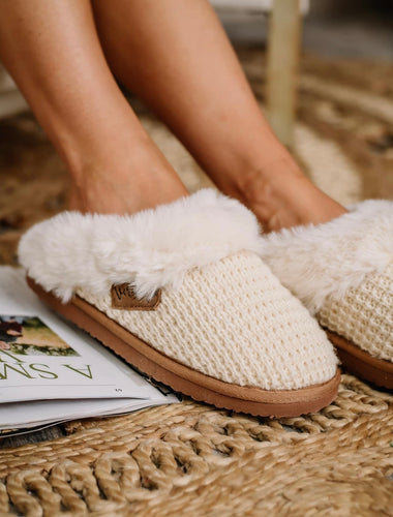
The tan rubber sole at (188, 374) sits 0.65 m from the camera.
The slipper at (186, 304) lies at roughly 0.64 m from the camera.
By my estimate, the surface at (275, 382) is 0.62 m from the camera.
From the lens, the surface at (302, 337) is about 0.64 m away.
The distance from the camera to the surface at (80, 347) comes out to 0.70 m.
The surface at (255, 383) lies at roughly 0.63 m from the camera.
